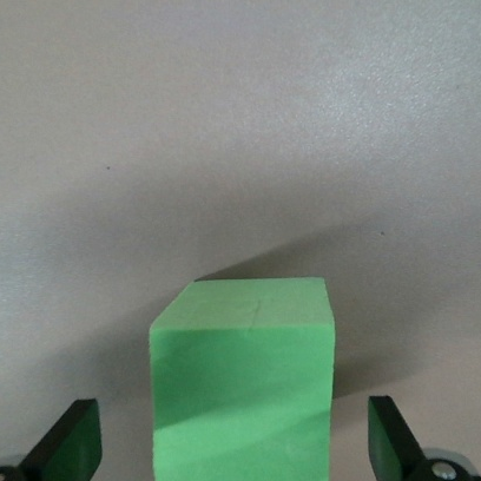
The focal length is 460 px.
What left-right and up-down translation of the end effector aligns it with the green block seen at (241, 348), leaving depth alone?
0.3cm right / 2.7cm up.
